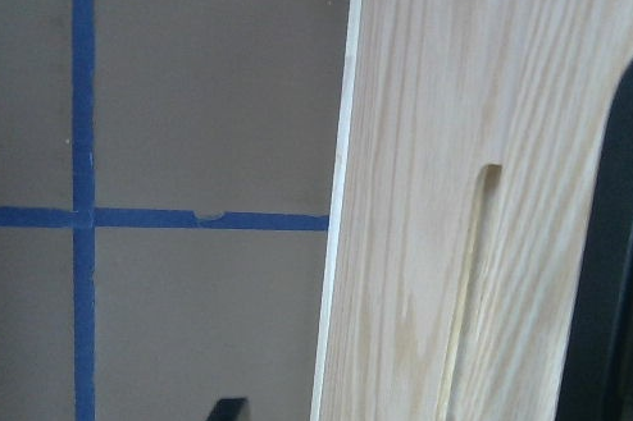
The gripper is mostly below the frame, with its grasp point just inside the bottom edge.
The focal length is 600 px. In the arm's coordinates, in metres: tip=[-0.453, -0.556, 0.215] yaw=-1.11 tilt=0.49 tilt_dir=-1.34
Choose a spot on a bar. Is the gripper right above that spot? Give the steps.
Bar: at (620, 284)
Going straight down, the gripper lands at: (239, 236)
Error right in the image ≈ 0.025 m
Error up in the image ≈ 0.042 m, ignoring height (the point only appears below the landing spot because of the viewpoint)
Image right, in the arm's axes = (cos(yaw), sin(yaw)) = (cos(-1.11), sin(-1.11)) = (0.445, -0.896)
Image up, in the arm's axes = (-sin(yaw), cos(yaw)) = (0.896, 0.445)
Move = error right × image right + error up × image up = 0.025 × (0.445, -0.896) + 0.042 × (0.896, 0.445) = (0.049, -0.004) m
Target = tip + move = (-0.453, -0.556) + (0.049, -0.004) = (-0.404, -0.560) m
Length of the move = √(0.049² + (-0.004)²) = 0.049 m
Lined up (within 0.02 m)? 0.049 ≥ 0.02, so no
